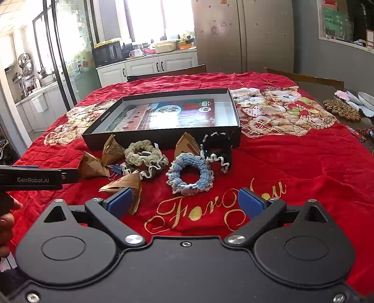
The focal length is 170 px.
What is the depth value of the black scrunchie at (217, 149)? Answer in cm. 27.0
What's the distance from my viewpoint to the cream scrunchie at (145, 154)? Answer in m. 0.291
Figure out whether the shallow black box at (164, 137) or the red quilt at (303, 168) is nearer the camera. red quilt
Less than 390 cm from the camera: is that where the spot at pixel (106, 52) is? Yes.
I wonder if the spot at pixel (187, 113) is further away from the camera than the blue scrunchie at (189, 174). Yes.
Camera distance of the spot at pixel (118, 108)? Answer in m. 0.472
